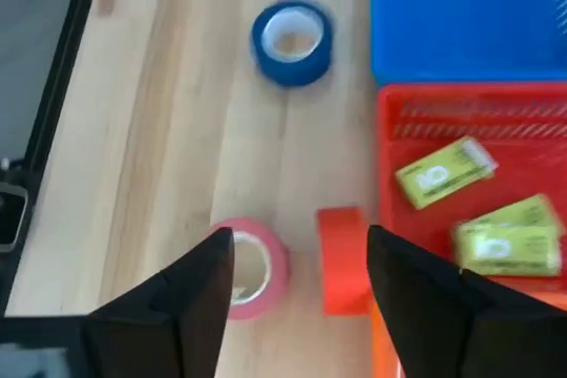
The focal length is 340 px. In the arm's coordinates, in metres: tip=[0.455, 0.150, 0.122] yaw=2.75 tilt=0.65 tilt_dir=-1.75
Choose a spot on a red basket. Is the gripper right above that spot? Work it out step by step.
Red basket: at (540, 124)
Where the gripper would land: (318, 263)
Error right in the image ≈ 0.142 m
Error up in the image ≈ 0.087 m
Image right, in the arm's axes = (cos(yaw), sin(yaw)) = (cos(2.75), sin(2.75)) = (-0.924, 0.382)
Image up, in the arm's axes = (-sin(yaw), cos(yaw)) = (-0.382, -0.924)
Move = error right × image right + error up × image up = 0.142 × (-0.924, 0.382) + 0.087 × (-0.382, -0.924) = (-0.164, -0.026) m
Goal = tip + move = (0.455, 0.150) + (-0.164, -0.026) = (0.291, 0.124) m
Distance to move = √((-0.164)² + (-0.026)²) = 0.166 m
Lined up (within 0.02 m)? 0.166 ≥ 0.02, so no
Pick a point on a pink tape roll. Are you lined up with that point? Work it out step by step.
Pink tape roll: at (252, 232)
Where the gripper would land: (318, 263)
Error right in the image ≈ -0.042 m
Error up in the image ≈ 0.021 m
Image right, in the arm's axes = (cos(yaw), sin(yaw)) = (cos(2.75), sin(2.75)) = (-0.924, 0.382)
Image up, in the arm's axes = (-sin(yaw), cos(yaw)) = (-0.382, -0.924)
Move = error right × image right + error up × image up = -0.042 × (-0.924, 0.382) + 0.021 × (-0.382, -0.924) = (0.031, -0.035) m
Goal = tip + move = (0.455, 0.150) + (0.031, -0.035) = (0.486, 0.115) m
Distance to move = √(0.031² + (-0.035)²) = 0.047 m
Lined up (within 0.02 m)? 0.047 ≥ 0.02, so no
